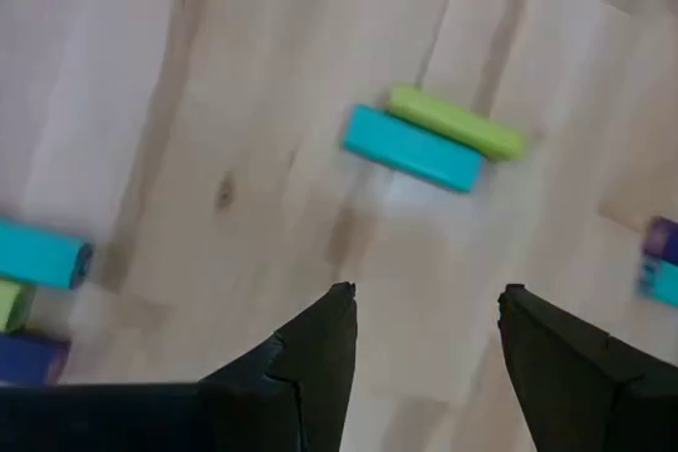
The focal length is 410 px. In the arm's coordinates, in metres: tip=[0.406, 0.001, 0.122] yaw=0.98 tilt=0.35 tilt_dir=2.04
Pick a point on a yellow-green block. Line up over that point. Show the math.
Yellow-green block: at (441, 117)
Spot straight below the gripper: (373, 252)
Error right in the picture ≈ 0.033 m
Error up in the picture ≈ 0.073 m
Picture right, in the arm's axes = (cos(yaw), sin(yaw)) = (cos(0.98), sin(0.98)) = (0.557, 0.830)
Picture up, in the arm's axes = (-sin(yaw), cos(yaw)) = (-0.830, 0.557)
Move = error right × picture right + error up × picture up = 0.033 × (0.557, 0.830) + 0.073 × (-0.830, 0.557) = (-0.042, 0.068) m
Target = tip + move = (0.406, 0.001) + (-0.042, 0.068) = (0.364, 0.069) m
Distance to move = √((-0.042)² + 0.068²) = 0.080 m
Lined up before the move (within 0.02 m)? 0.080 ≥ 0.02, so no
